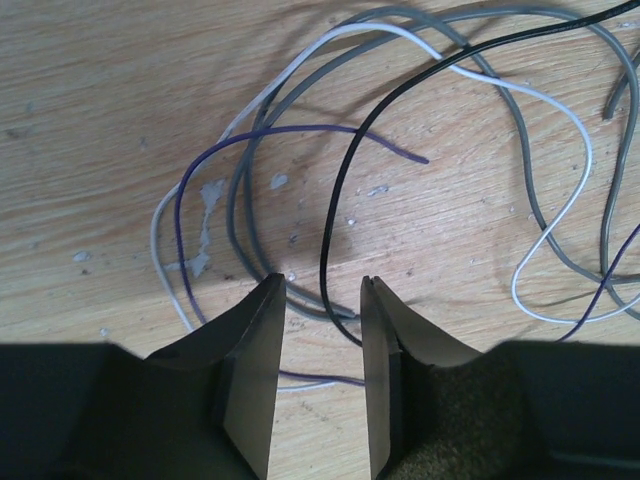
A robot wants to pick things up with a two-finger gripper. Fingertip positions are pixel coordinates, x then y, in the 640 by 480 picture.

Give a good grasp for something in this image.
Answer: [[509, 214], [604, 179]]

